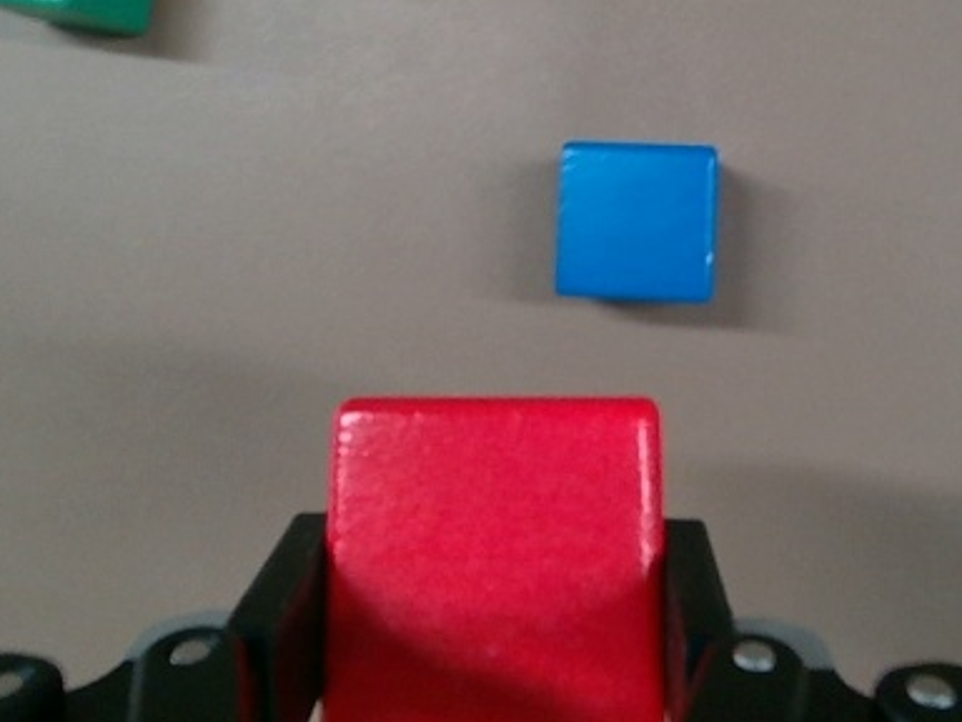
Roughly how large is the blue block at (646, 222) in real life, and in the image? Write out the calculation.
Physical size ≈ 5.0 cm
Edges: (560, 218), (718, 226)
Size in pixels = √((718 - 560)² + (226 - 218)²) = 158 px
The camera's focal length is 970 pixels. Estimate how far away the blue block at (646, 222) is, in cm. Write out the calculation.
Depth = focal length × physical size / size in pixels = 970 × 5.0 / 158 = 30.7 cm
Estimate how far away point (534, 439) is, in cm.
14.4
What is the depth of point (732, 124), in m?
0.351
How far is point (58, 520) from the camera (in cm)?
39.1
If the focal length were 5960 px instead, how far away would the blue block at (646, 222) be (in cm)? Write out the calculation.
Depth = focal length × physical size / size in pixels = 5960 × 5.0 / 158 = 188.6 cm
